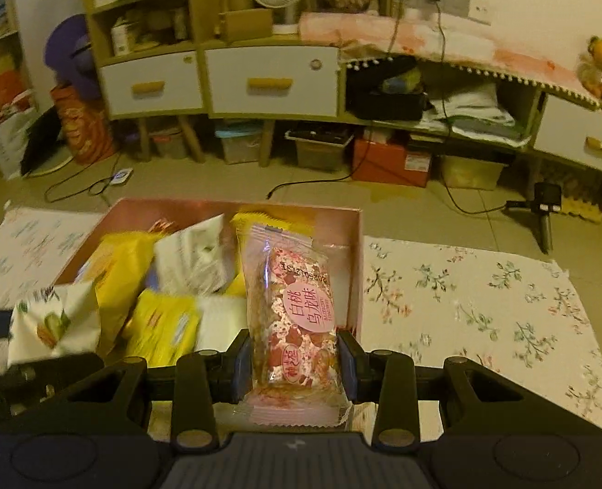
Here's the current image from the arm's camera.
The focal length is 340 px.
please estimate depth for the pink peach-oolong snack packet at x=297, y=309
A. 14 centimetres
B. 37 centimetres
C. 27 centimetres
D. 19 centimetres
A
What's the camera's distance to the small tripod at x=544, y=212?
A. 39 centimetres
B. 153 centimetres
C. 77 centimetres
C
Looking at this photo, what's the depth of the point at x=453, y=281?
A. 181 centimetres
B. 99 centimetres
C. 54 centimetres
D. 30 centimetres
D
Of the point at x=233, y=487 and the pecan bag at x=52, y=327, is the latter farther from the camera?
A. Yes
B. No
A
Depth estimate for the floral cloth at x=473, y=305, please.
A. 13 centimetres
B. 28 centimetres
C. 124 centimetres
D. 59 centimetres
B
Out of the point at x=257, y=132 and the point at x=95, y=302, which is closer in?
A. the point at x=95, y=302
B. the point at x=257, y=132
A
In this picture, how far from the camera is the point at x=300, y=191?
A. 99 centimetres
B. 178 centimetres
A
